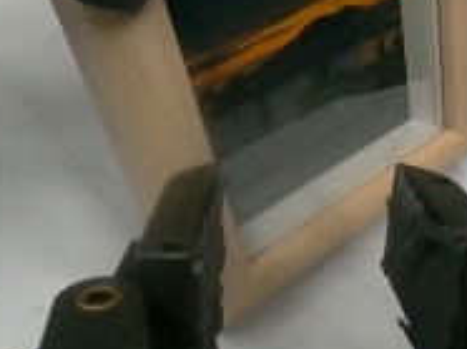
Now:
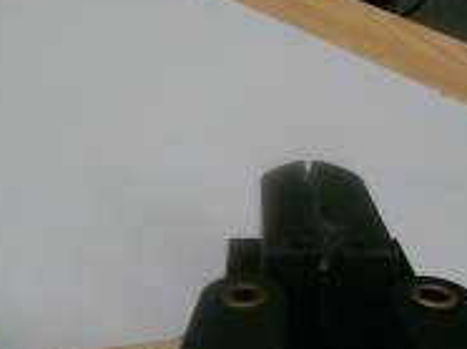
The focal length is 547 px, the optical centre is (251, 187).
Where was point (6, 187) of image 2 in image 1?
hidden
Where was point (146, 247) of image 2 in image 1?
hidden
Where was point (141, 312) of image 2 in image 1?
hidden
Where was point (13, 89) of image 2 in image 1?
out of view
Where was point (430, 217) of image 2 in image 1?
out of view
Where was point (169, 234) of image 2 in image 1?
hidden
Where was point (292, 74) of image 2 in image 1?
out of view
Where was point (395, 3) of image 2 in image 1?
out of view
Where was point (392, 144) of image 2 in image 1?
out of view
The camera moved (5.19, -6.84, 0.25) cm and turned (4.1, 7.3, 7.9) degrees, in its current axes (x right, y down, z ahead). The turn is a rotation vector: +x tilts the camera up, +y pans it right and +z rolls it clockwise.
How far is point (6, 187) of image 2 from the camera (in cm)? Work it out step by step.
Match in image 1: hidden, so can't triangulate
Depth by eye ≈ 27.4 cm
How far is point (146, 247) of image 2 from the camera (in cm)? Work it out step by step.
Match in image 1: hidden, so can't triangulate
Depth by eye ≈ 25.0 cm
